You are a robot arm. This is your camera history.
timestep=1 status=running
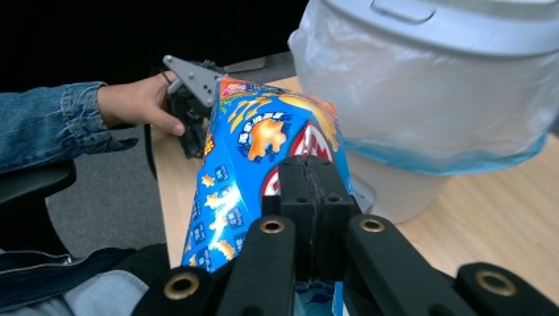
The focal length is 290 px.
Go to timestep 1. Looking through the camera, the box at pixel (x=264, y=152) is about 5.4 inches away.
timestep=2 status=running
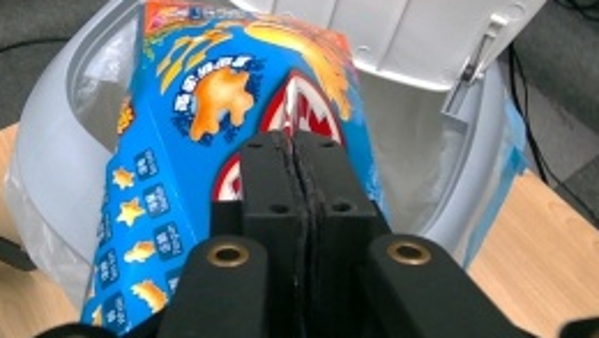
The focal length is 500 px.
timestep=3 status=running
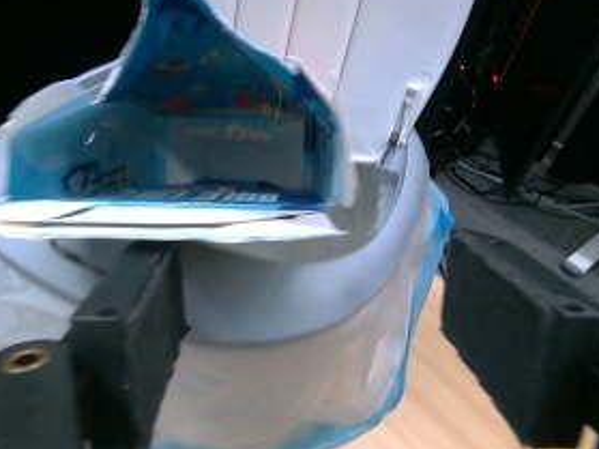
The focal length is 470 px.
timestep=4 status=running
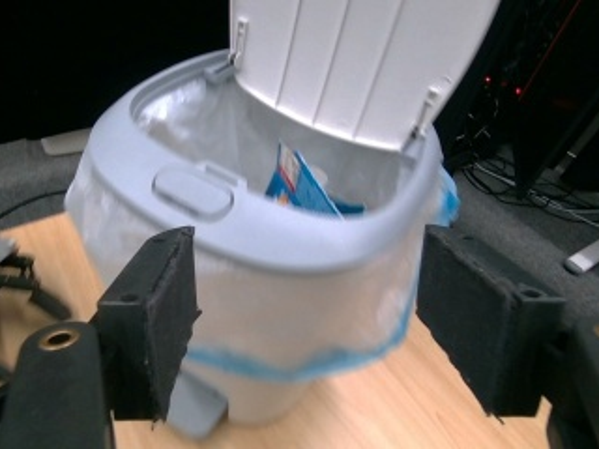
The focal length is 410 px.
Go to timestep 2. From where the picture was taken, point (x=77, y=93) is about 8.3 inches away.
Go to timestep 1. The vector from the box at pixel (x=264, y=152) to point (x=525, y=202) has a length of 16.3 inches.
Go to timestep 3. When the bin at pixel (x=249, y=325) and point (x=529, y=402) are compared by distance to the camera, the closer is point (x=529, y=402).
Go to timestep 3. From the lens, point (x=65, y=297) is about 5.8 inches away.
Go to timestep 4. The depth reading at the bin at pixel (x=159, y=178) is 7.6 inches.
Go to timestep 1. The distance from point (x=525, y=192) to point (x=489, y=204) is 2.3 inches.
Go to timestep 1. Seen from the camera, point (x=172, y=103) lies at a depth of 14.4 inches.
